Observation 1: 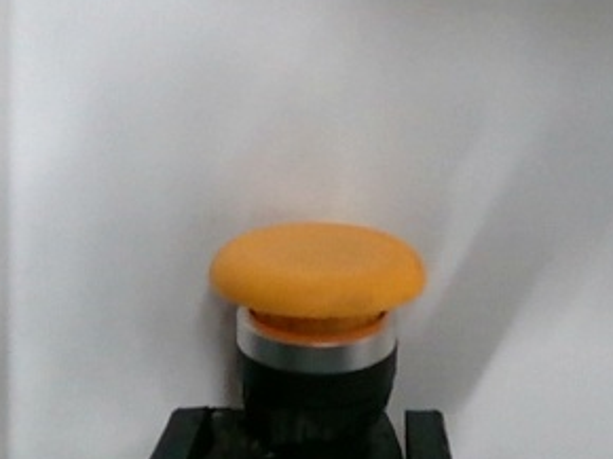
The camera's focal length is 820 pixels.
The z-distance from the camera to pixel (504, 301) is 16 centimeters.
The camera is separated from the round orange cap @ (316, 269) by 14 centimeters.
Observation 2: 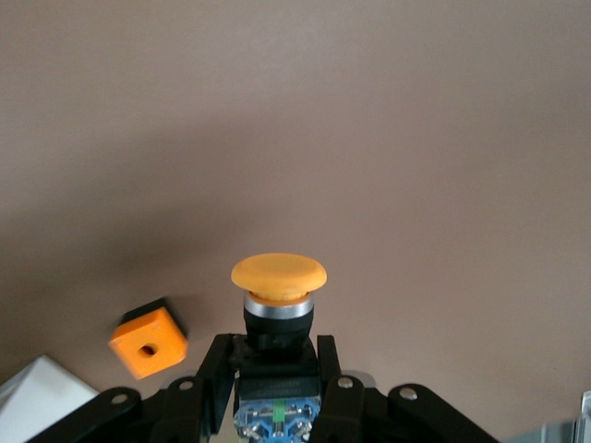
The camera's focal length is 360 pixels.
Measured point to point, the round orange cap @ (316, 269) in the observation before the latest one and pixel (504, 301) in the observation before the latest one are 4 centimeters apart.
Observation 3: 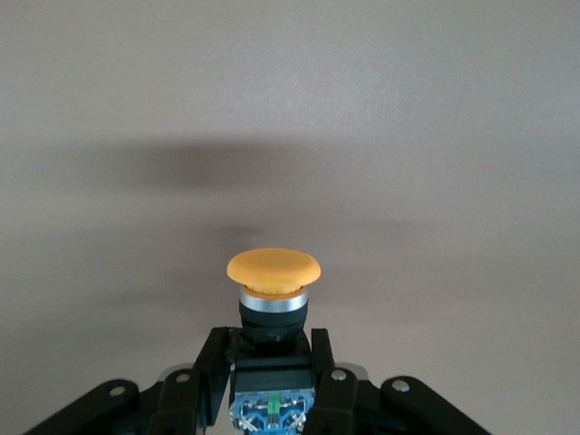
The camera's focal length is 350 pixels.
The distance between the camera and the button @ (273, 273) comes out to 14 centimeters.
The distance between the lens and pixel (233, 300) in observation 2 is 56 centimeters.
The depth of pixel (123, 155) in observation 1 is 15 centimeters.
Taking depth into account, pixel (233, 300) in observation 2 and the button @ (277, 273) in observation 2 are 44 centimeters apart.
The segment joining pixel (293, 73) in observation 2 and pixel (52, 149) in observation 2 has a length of 32 centimeters.
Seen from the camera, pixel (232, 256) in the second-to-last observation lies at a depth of 53 centimeters.
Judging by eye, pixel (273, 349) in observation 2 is 14 centimeters from the camera.
